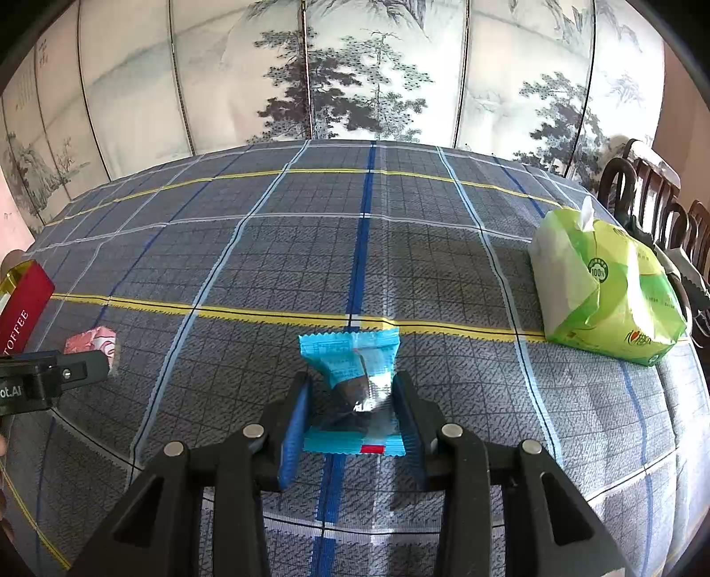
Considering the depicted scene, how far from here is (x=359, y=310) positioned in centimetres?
15.7

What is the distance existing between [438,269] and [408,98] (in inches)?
31.62

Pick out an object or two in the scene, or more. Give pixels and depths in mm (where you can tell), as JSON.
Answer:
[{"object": "green tissue pack", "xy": [607, 288]}, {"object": "blue snack packet", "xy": [355, 381], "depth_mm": 101}]

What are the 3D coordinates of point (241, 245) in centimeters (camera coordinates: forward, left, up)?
(20.2, 8.6, 4.9)

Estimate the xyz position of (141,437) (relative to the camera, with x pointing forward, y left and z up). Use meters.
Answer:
(0.103, 0.113, -0.071)

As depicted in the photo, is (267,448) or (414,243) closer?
(267,448)

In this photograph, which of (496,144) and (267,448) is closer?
(267,448)

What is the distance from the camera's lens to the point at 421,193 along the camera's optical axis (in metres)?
0.255

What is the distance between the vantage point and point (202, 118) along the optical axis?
704 mm

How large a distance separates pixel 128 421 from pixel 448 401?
0.176m

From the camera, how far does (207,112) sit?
68.7 cm

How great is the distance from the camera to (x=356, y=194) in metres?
0.250

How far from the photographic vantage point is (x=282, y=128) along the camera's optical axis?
74.1 centimetres

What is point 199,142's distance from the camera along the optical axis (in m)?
0.784

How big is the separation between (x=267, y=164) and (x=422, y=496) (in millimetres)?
385

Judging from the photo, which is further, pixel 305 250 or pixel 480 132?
pixel 480 132

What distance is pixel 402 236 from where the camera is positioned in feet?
0.672

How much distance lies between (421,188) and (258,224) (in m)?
0.170
